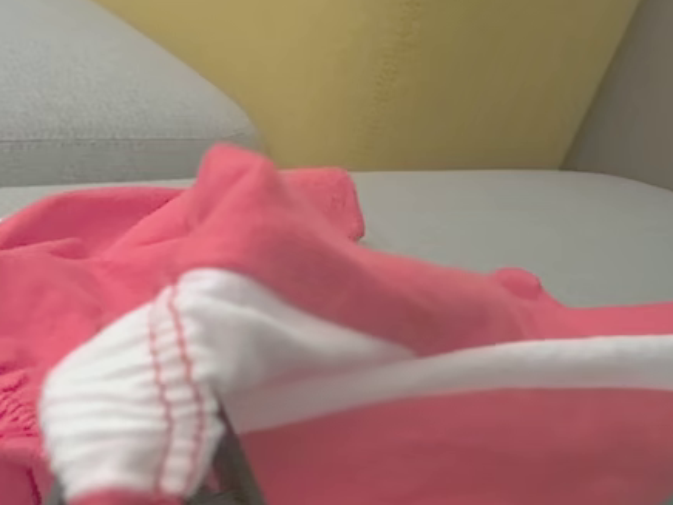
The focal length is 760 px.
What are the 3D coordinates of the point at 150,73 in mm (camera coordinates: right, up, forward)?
(-171, 167, 698)

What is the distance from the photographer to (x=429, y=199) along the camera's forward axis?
506 millimetres

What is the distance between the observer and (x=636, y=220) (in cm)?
58.3

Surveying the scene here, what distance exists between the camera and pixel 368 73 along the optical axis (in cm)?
69.2

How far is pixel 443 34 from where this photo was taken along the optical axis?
2.230 feet

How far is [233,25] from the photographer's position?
0.80m

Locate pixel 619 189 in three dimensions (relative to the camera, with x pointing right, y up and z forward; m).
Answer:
(0.215, 0.047, 0.665)

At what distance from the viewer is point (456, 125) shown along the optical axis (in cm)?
73.5

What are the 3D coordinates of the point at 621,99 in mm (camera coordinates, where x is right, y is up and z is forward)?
(277, 150, 860)

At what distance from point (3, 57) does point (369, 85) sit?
31.3 centimetres

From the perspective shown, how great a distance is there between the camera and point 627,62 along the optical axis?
851mm

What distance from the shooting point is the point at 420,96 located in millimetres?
701

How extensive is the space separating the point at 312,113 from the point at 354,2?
0.10 m

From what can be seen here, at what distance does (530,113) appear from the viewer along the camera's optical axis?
78.8 cm

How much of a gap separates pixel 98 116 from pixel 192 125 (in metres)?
0.09
